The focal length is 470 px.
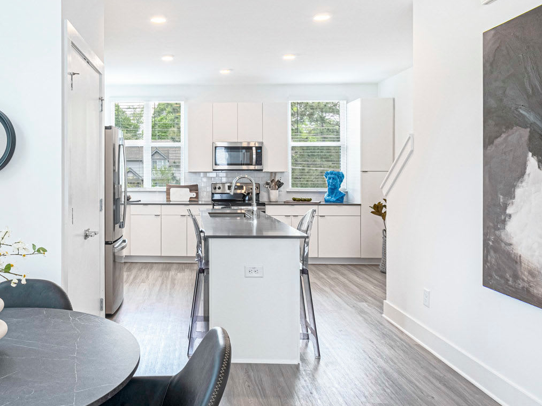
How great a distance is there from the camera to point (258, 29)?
4454 mm

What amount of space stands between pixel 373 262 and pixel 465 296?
12.6 feet

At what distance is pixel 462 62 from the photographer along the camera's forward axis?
10.5 ft

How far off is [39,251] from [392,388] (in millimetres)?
2358

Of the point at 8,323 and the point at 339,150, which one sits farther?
the point at 339,150

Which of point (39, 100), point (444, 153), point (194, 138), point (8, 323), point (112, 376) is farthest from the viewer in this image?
point (194, 138)

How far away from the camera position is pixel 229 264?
3269 mm

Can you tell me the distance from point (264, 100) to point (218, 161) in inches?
48.8

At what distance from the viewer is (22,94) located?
2220 millimetres

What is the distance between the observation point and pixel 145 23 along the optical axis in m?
4.10

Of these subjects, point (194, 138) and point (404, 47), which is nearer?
point (404, 47)

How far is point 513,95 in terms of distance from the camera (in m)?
2.68

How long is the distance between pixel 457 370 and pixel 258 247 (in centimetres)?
147

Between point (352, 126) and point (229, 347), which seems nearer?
point (229, 347)

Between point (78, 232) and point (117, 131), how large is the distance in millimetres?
1699

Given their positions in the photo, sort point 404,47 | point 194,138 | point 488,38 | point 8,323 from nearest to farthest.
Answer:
point 8,323
point 488,38
point 404,47
point 194,138

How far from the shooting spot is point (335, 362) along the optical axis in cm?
337

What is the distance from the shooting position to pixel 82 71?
8.82 feet

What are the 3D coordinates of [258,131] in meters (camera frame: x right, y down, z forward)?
(-0.22, -1.07, 6.97)

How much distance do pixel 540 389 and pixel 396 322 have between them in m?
1.58

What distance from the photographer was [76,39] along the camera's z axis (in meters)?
2.45

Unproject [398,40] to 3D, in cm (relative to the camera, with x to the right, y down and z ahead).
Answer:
(128, -169, 508)

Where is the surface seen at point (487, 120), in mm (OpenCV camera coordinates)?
(1203, -482, 2905)
